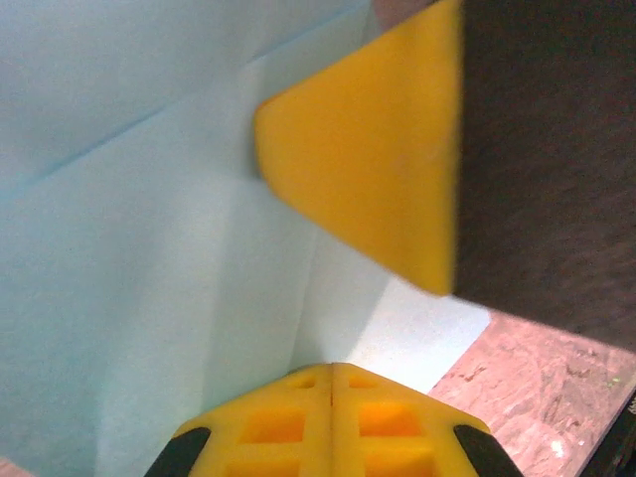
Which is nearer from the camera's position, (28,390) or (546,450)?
(28,390)

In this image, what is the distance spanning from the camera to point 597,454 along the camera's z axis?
25.6 centimetres

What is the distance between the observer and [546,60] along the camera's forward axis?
0.038m

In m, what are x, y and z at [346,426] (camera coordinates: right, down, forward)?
(0.004, 0.030, 0.063)

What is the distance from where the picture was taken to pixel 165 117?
6.3 cm

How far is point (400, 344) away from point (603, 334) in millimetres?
68

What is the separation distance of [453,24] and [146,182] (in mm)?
50

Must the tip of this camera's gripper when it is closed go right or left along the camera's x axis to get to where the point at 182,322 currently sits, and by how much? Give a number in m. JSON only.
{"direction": "left", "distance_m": 0.027}

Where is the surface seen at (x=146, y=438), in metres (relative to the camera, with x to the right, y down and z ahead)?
(-0.033, 0.037, 0.072)

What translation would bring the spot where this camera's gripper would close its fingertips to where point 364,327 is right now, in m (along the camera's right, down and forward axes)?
(0.009, -0.012, 0.008)

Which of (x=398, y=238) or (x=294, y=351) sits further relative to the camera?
(x=294, y=351)

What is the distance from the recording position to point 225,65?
0.067 m

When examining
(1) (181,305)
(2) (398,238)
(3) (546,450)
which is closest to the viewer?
(2) (398,238)

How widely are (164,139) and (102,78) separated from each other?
0.012m

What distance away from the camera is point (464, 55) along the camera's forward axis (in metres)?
0.039

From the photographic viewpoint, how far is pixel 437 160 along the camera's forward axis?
0.143ft

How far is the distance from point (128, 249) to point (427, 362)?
93 millimetres

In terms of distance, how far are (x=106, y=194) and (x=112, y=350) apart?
2.6cm

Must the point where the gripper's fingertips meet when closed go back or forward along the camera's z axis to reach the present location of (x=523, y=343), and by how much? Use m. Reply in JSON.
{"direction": "forward", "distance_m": 0.065}

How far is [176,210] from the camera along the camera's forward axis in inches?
2.65

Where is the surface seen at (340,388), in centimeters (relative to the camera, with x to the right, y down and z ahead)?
(0.3, 2.9, 7.6)

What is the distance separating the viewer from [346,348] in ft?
0.323

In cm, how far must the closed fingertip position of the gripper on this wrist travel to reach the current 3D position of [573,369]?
16.9

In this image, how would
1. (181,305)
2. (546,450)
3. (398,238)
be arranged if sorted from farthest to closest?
(546,450) > (181,305) > (398,238)

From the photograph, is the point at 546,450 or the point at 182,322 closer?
the point at 182,322

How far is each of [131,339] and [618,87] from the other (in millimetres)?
75

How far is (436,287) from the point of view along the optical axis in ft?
0.164
